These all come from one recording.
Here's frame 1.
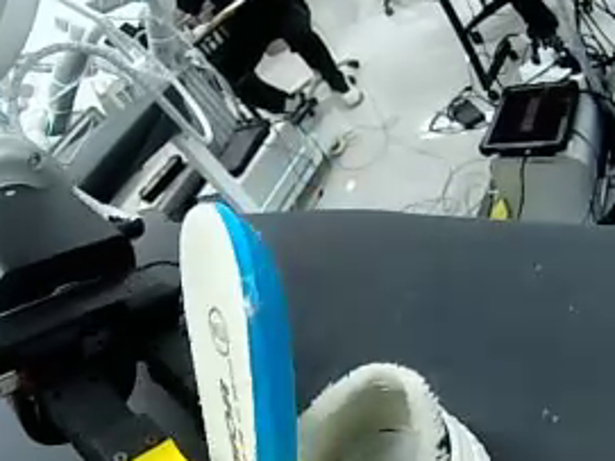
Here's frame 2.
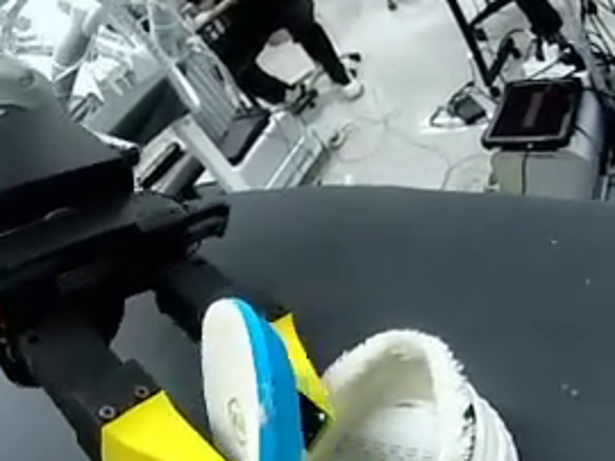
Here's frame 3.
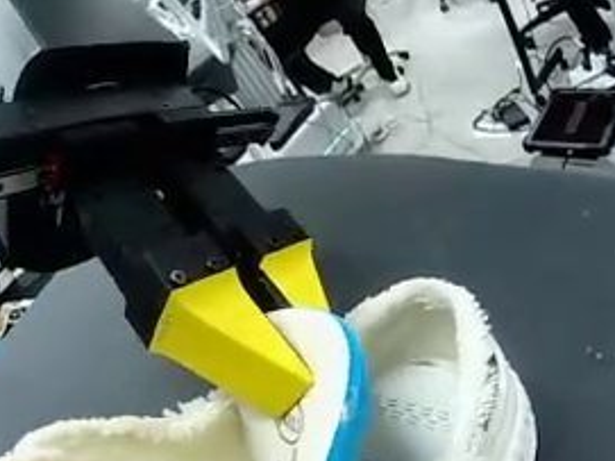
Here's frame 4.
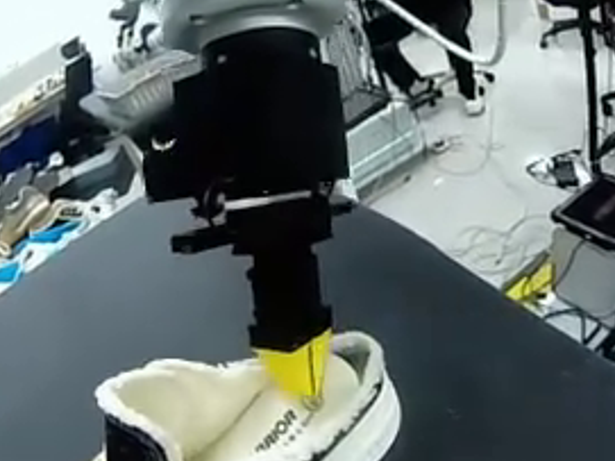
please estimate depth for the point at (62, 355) 45.2cm.
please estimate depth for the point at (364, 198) 197.1cm.
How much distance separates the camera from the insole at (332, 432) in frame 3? 9.9cm.
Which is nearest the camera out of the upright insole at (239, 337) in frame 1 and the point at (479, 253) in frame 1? The upright insole at (239, 337) in frame 1.
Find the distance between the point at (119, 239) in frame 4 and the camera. 62.7cm.
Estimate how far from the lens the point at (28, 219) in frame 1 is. 18.4cm.
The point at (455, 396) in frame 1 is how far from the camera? 18.5cm.
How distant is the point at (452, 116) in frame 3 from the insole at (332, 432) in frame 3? 201.8cm.
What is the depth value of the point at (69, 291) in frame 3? 48.1cm.
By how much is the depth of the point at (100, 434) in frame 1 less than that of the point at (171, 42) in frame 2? 159.1cm.
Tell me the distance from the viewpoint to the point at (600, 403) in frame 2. 13.8cm.
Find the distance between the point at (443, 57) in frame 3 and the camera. 248.7cm.
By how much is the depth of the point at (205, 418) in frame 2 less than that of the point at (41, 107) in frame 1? 113.3cm.
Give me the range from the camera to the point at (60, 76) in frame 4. 377.9cm.
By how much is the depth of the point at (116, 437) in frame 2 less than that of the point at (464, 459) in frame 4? 14.0cm.
